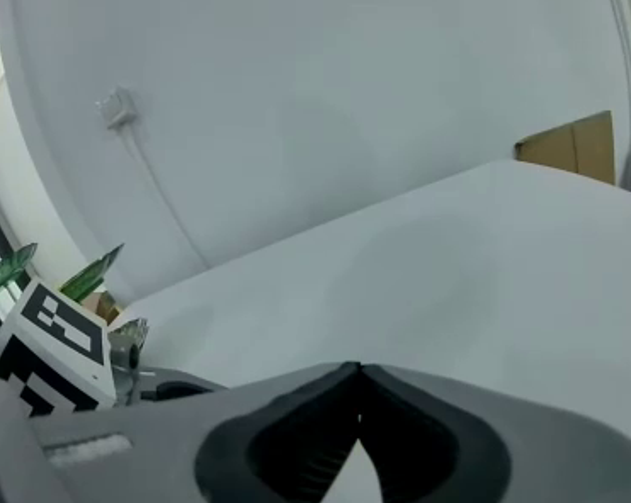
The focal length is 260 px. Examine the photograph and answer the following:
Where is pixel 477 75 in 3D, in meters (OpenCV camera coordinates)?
(0.449, -0.510, 0.555)

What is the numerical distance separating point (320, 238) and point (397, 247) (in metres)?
0.196

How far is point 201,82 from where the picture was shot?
0.556 m

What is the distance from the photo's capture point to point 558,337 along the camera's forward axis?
0.483ft

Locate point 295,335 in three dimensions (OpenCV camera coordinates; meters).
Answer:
(-0.026, 0.102, 0.308)

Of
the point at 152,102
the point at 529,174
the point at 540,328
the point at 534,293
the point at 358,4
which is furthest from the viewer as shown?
the point at 152,102

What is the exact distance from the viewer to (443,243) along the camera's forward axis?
1.087ft

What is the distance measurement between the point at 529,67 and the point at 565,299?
0.855m

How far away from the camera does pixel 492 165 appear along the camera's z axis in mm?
489

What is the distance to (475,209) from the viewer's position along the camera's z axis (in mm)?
366

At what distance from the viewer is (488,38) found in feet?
1.649

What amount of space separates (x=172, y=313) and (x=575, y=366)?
640 mm

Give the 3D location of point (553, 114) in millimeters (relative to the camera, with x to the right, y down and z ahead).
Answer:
(808, -476, 591)

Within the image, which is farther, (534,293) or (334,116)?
(334,116)

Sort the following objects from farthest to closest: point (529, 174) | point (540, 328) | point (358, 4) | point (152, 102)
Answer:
point (152, 102)
point (358, 4)
point (529, 174)
point (540, 328)

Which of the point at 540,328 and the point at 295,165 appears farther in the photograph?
the point at 295,165

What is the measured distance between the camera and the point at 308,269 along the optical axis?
437 mm

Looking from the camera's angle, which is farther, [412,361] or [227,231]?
[227,231]

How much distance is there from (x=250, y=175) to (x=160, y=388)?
1.885 feet

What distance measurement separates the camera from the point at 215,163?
645 millimetres

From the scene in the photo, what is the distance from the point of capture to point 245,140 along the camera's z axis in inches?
24.53

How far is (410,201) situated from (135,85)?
754 mm

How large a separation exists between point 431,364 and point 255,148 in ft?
2.036
